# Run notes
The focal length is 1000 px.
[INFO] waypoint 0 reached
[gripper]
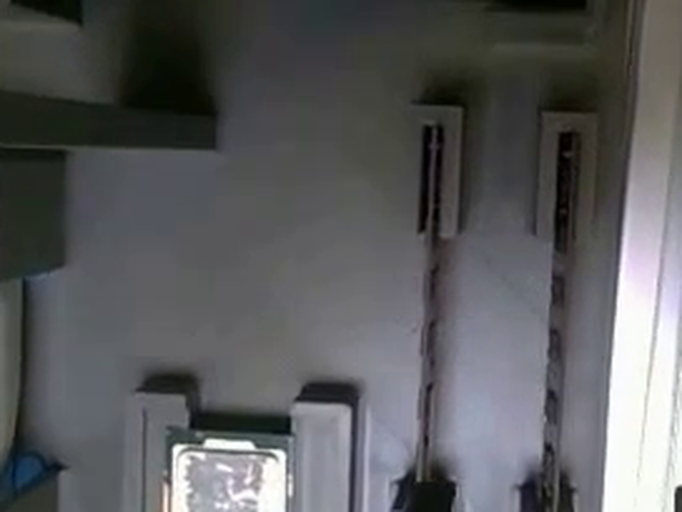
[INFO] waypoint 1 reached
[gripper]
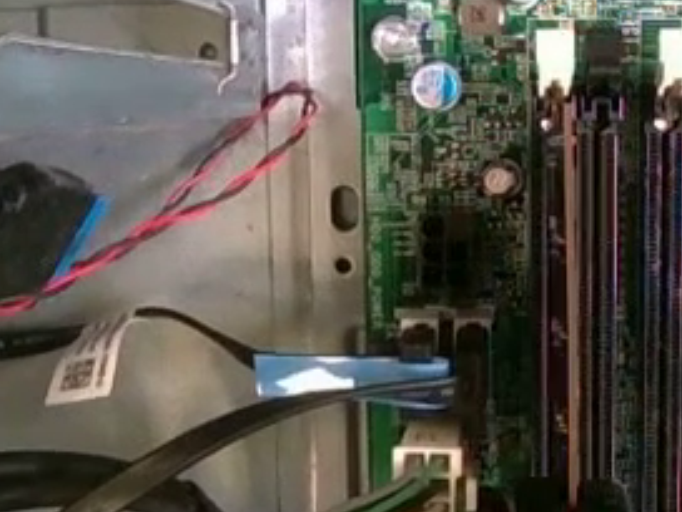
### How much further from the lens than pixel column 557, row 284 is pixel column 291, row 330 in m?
0.032

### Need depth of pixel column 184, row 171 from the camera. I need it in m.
0.202

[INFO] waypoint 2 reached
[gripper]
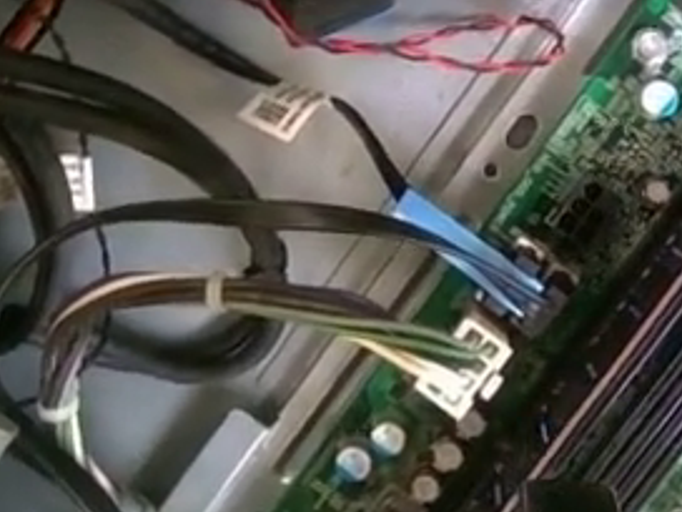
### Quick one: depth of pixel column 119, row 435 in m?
0.258

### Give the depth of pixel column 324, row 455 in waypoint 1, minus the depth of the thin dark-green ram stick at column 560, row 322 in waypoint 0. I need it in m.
-0.077

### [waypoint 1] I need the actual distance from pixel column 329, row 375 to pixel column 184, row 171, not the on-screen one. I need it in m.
0.054

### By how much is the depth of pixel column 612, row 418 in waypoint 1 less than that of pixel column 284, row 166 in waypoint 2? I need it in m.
0.059

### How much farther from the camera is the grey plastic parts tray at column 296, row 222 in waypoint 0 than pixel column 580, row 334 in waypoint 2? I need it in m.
0.073

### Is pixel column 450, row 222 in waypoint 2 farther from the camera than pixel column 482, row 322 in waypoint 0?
nope

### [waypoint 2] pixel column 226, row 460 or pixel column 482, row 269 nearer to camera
pixel column 482, row 269

